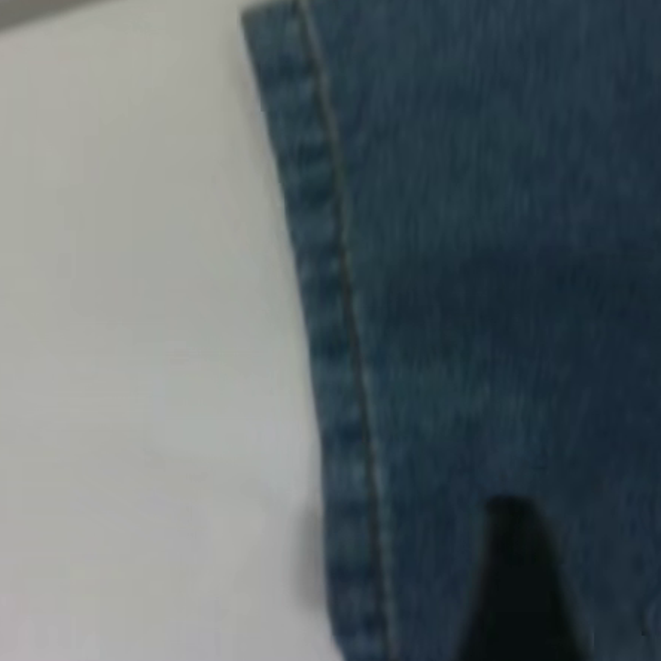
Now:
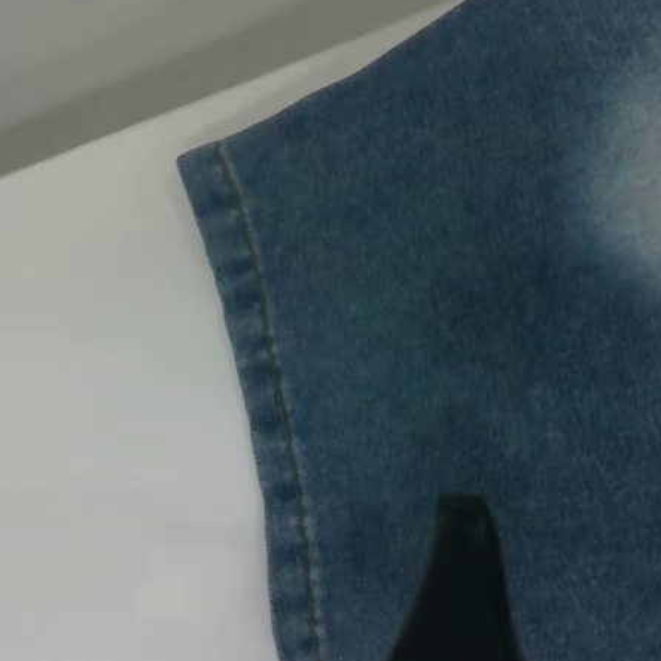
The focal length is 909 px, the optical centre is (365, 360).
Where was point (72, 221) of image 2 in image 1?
[100, 89]
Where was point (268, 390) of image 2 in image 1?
[336, 308]
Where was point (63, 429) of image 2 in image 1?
[75, 344]
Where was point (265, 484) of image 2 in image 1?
[324, 424]
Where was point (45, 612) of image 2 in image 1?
[40, 567]
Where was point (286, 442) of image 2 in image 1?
[355, 374]
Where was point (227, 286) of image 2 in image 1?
[292, 177]
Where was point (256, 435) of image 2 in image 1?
[317, 362]
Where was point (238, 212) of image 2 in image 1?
[315, 83]
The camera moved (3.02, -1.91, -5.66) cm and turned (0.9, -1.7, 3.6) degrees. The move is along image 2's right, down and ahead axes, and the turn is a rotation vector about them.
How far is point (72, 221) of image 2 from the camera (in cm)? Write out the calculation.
In image 1: (100, 89)
Lens distortion: small
Without the rotation = (100, 89) rotated by (-0.9, 1.7, -3.6) degrees = (114, 123)
Shift in y = 123 - 221 = -98 px
Pixels from centre = 123 - 360 = -237 px
Depth = (focal length * move down - pixels from centre * move ahead) / shift = (909 * (-1.91) - (-237) * (-5.66)) / (-98) = (-1736.19 - 1341.42) / (-98) = -3077.61 / (-98) = 31.4 cm
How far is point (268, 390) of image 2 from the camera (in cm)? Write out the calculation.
In image 1: (336, 308)
Lens distortion: small
Without the rotation = (336, 308) rotated by (-0.9, 1.7, -3.6) degrees = (360, 323)
Shift in x = 360 - 268 = 92 px
Pixels from centre = 360 - 365 = -5 px
Depth = (focal length * move right - pixels from centre * move ahead) / shift = (909 * 3.02 - (-5) * (-5.66)) / 92 = (2745.18 - 28.3) / 92 = 2716.88 / 92 = 29.5 cm
